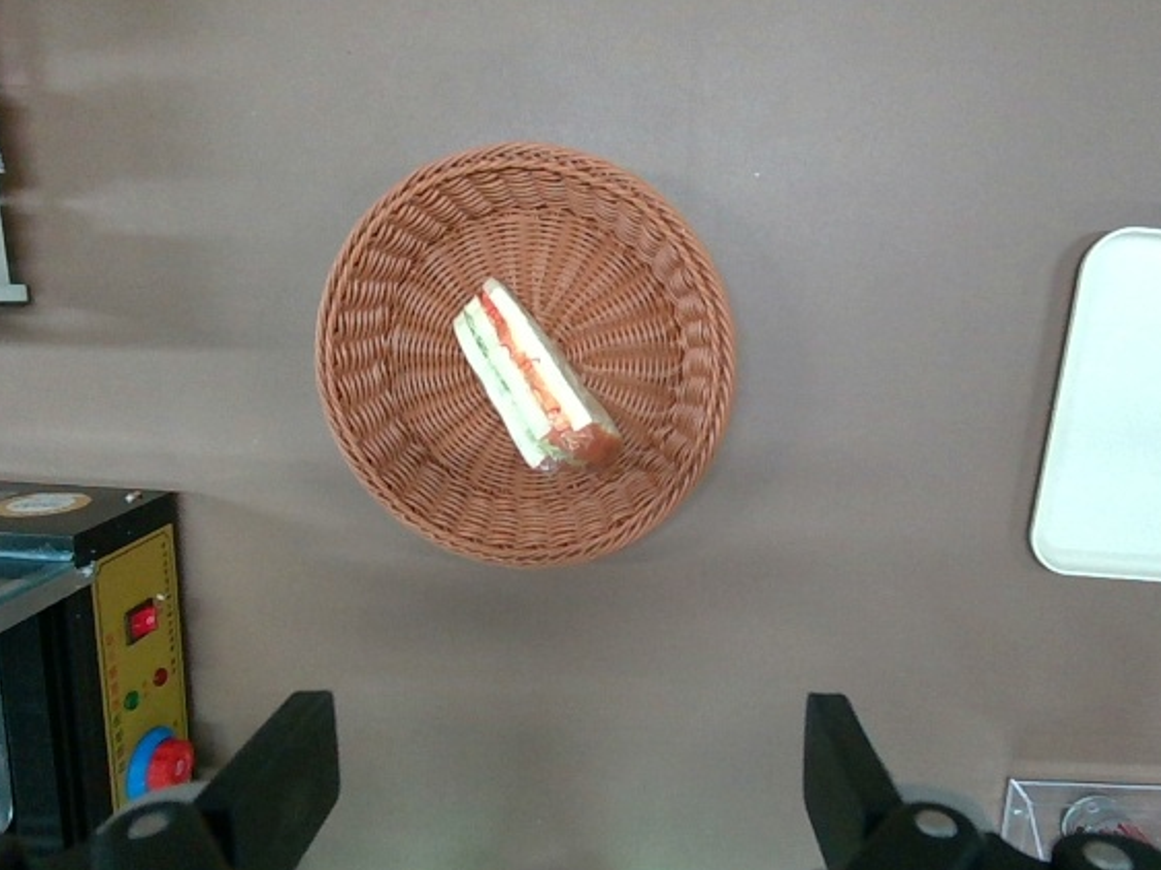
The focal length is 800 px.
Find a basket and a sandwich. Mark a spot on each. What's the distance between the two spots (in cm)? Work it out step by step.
Basket: pixel (386, 357), depth ≈ 60.0 cm
Sandwich: pixel (533, 378), depth ≈ 51.6 cm
Difference in the image plane ≈ 12.3 cm
Depth difference = 60.0 - 51.6 = 8.4 cm
Total distance = √(difference in the image plane² + depth difference²) = √(12.3² + 8.4²) = 14.9 cm
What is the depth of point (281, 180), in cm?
58.6
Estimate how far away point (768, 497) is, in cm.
62.8
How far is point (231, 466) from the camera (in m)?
0.631
